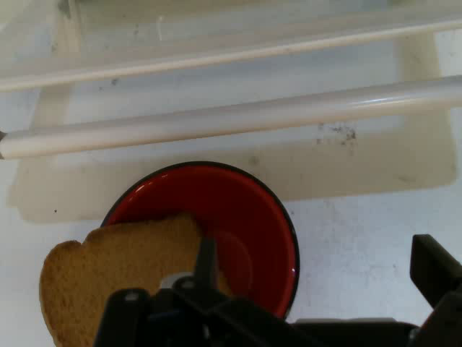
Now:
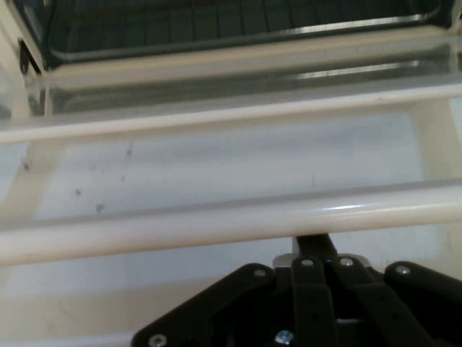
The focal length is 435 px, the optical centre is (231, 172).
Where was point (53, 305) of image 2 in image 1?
[81, 152]
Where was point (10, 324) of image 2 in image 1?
[51, 166]
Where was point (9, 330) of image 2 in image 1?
[50, 170]
